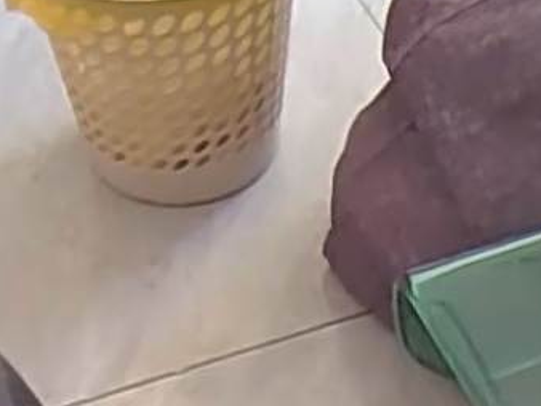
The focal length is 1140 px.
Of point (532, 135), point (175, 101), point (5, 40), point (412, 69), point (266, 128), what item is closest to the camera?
point (532, 135)

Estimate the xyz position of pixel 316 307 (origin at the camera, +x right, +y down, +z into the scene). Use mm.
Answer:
(39, 90, 990)

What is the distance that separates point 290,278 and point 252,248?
0.049 meters

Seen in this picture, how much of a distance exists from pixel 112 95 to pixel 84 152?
0.105 m

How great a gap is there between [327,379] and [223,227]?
17.4 cm

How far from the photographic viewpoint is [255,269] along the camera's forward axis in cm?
101.3

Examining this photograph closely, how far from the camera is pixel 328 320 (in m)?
0.985

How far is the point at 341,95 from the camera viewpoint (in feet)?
3.863

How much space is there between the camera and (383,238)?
0.856 meters

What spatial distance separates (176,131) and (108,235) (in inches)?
4.55

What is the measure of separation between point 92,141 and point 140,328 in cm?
18.0

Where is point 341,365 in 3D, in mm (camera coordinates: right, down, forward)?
(60, 137, 976)

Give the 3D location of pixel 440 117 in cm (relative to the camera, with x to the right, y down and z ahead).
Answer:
(12.2, -6.2, 82.5)

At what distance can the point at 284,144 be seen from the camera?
3.863 feet

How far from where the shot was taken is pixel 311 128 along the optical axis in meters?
1.175

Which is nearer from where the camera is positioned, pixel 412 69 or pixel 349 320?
pixel 412 69

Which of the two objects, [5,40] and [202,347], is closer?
[202,347]

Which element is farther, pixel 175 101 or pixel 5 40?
pixel 5 40

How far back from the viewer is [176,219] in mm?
1068

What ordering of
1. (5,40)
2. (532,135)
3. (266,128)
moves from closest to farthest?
(532,135), (266,128), (5,40)

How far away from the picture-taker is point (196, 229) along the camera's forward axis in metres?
1.050

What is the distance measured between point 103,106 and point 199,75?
10.1cm

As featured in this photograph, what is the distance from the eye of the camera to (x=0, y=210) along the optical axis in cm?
107.1
